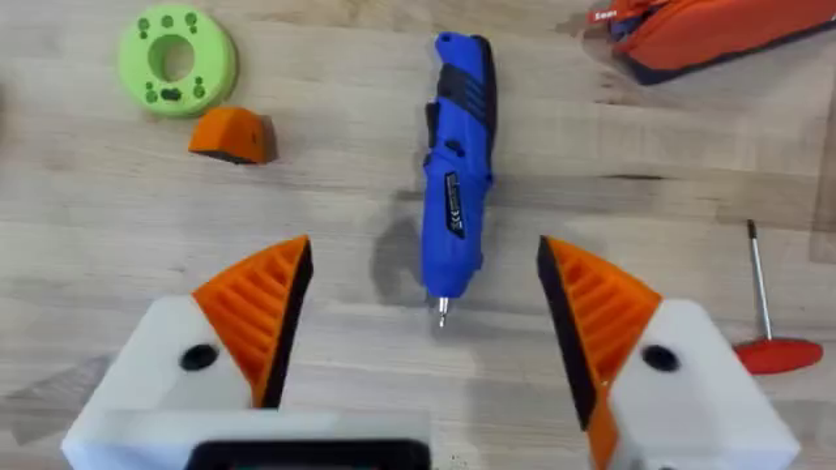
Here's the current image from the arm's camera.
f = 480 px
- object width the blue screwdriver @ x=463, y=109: 2.0 inches
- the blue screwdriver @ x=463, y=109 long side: 7.8 inches
